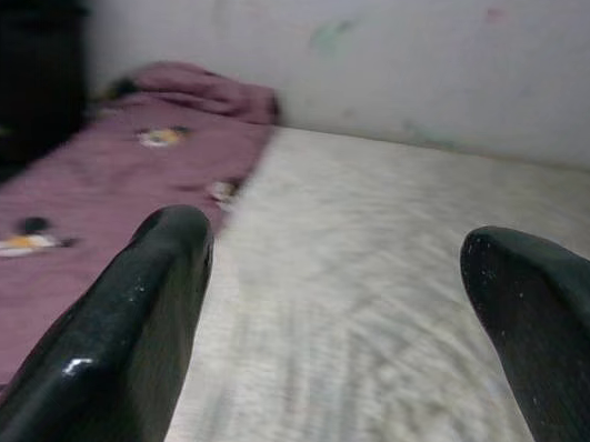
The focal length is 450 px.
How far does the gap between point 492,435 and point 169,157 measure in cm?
82.1

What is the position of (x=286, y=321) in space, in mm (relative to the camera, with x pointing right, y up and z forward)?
(-13, -150, 678)

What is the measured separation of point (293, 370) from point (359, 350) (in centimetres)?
10.1

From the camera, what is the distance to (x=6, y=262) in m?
0.701

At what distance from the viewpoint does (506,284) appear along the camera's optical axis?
8.5 centimetres

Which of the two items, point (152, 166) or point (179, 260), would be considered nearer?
point (179, 260)

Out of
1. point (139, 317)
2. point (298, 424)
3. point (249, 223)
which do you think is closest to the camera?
point (139, 317)

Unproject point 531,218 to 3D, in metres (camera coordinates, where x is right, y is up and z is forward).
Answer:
(0.550, 0.006, 1.028)

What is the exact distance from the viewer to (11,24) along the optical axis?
0.969m

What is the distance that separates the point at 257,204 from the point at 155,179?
0.713 ft

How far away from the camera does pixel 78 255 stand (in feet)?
2.397

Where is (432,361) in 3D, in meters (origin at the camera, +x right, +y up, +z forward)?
(0.195, -0.199, 0.634)

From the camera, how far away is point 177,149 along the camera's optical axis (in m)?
1.064

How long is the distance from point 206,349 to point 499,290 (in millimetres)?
580

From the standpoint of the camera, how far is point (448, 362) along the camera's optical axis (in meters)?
0.634

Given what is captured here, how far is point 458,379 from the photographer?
61.1 cm

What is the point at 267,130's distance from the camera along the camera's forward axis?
1.237 metres

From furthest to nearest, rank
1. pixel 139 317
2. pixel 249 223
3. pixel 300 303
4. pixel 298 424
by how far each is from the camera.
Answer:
pixel 249 223 → pixel 300 303 → pixel 298 424 → pixel 139 317

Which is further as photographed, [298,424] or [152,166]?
[152,166]

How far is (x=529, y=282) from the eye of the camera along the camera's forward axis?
76 millimetres

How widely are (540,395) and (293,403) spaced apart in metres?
0.527

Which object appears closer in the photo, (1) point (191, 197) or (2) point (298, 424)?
(2) point (298, 424)

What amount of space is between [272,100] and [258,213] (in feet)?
1.505
